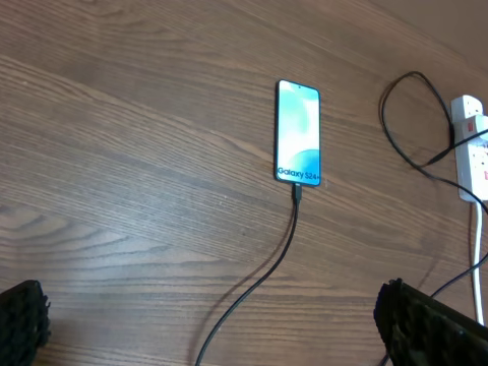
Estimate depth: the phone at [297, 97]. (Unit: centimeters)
The phone at [297, 97] sits about 49.9 centimeters away.
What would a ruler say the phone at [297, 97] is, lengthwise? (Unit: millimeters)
154 millimeters.
